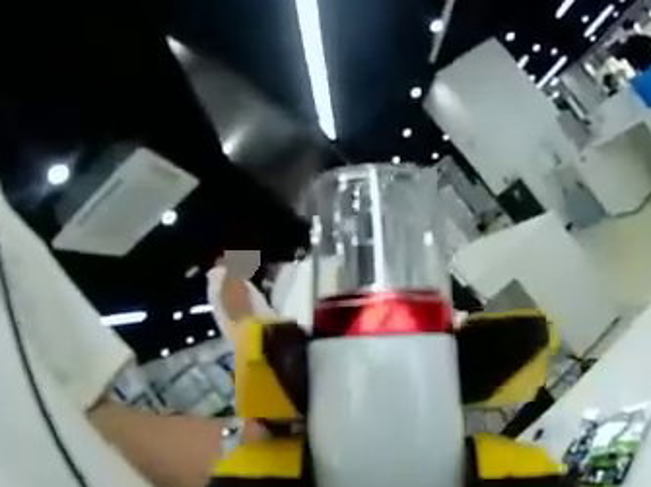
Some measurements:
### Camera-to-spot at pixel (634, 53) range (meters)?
3.41 m

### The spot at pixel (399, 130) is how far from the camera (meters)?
5.45 m

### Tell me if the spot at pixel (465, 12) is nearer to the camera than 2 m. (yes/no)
no

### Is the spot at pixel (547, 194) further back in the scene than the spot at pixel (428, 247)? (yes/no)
yes

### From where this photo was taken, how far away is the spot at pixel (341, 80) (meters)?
3.72 m

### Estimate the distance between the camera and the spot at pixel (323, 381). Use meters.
0.09 m

